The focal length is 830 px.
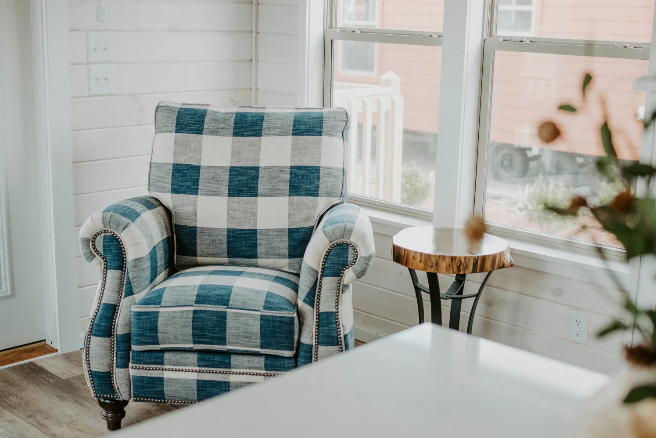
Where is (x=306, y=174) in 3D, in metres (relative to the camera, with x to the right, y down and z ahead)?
(-0.08, -0.16, 2.96)

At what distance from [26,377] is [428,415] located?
93.7 inches

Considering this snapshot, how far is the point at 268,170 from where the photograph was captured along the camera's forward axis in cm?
297

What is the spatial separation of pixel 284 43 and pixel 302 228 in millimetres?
1266

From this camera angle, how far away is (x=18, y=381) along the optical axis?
3.16 m

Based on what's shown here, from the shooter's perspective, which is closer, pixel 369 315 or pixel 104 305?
pixel 104 305

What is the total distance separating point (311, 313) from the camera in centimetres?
258

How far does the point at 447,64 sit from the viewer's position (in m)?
3.17

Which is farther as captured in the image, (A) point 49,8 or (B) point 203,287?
(A) point 49,8

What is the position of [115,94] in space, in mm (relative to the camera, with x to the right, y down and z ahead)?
(-877, -513, 3480)

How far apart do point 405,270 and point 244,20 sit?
4.75 ft

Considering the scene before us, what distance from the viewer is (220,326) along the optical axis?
252cm

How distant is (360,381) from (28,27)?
8.03ft

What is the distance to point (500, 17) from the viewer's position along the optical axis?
3.11 metres

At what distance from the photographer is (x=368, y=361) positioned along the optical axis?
1.42 m

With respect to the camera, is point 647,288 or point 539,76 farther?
point 539,76

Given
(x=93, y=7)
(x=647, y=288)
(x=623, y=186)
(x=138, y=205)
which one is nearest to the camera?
(x=623, y=186)

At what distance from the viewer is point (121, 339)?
2614 millimetres

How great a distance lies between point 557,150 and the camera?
2977 millimetres

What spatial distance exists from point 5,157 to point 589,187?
219cm

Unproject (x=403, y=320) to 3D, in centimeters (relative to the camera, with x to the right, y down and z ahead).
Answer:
(31, 42, 347)

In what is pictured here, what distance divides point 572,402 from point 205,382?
1.52 meters

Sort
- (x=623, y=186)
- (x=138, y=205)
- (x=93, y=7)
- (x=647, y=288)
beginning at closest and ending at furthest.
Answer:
(x=623, y=186)
(x=647, y=288)
(x=138, y=205)
(x=93, y=7)
